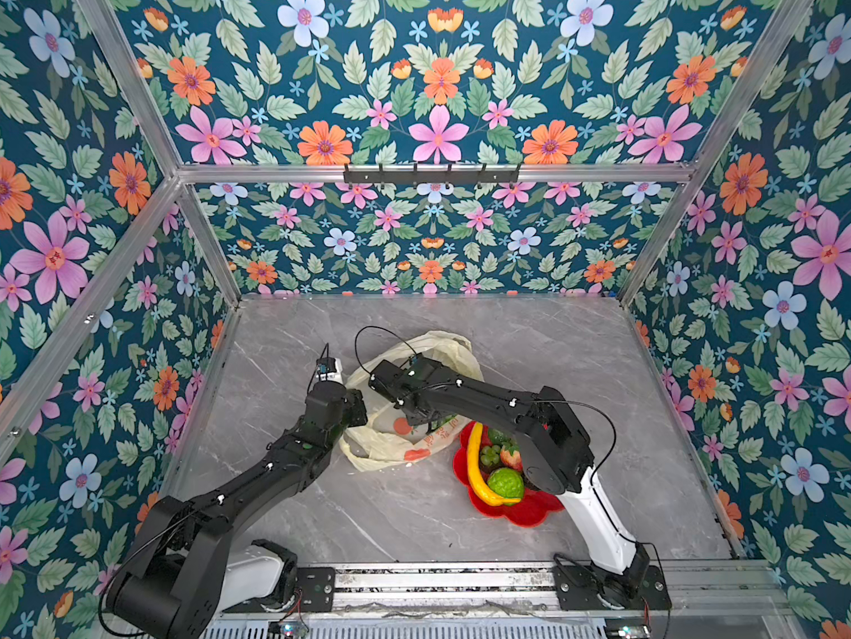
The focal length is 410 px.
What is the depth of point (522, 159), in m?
0.945
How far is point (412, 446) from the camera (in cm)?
86.9
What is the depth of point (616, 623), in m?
0.730
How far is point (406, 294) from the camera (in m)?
1.261
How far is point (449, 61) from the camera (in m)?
0.783
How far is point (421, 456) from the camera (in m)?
0.876
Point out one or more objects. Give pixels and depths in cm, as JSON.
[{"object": "cream plastic fruit-print bag", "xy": [387, 441], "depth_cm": 88.0}, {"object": "red flower-shaped plastic bowl", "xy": [535, 506], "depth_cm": 82.7}, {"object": "yellow fake banana", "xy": [483, 488], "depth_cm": 81.9}, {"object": "black hook rail", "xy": [415, 177], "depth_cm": 93.9}, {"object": "aluminium base rail", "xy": [476, 585], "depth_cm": 76.8}]
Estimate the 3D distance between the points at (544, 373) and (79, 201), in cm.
103.5
